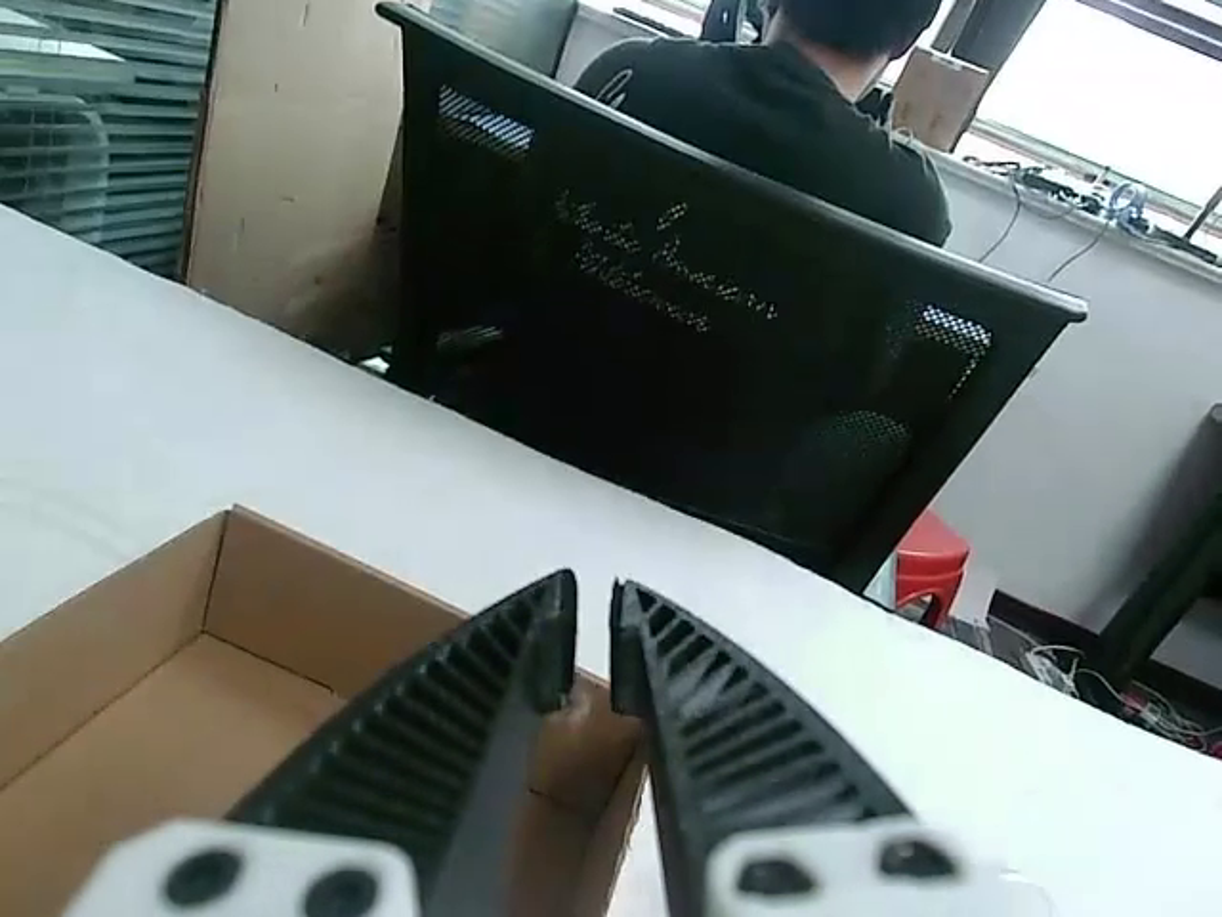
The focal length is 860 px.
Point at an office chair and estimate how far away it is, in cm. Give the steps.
Location: (726, 363)
Endpoints: (403, 200), (972, 447)
Size in pixels = sqrt((972 - 403)^2 + (447 - 200)^2) = 620 px
Real size ≈ 42.2 cm
Distance = focal length * real size / size in pixels = 860 * 42.2 / 620 = 58.5 cm
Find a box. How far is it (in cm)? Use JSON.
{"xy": [170, 660], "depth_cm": 29.4}
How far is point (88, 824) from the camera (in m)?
0.238
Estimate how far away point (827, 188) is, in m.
0.636
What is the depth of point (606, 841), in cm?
25.7
